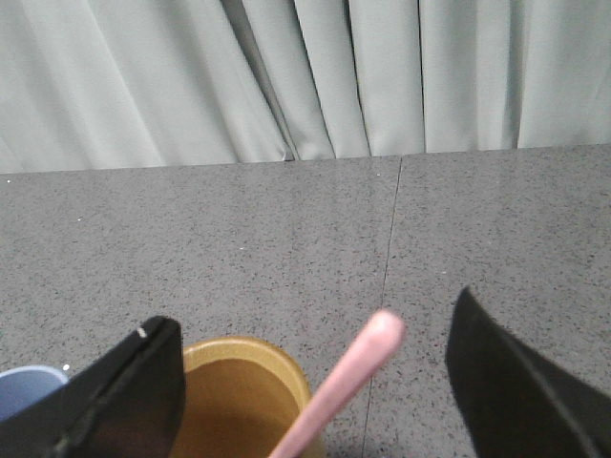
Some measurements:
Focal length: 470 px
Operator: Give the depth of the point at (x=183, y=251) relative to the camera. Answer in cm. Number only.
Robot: 51.6
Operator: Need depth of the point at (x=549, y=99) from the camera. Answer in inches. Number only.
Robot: 21.2
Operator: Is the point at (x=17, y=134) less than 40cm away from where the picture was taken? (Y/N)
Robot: N
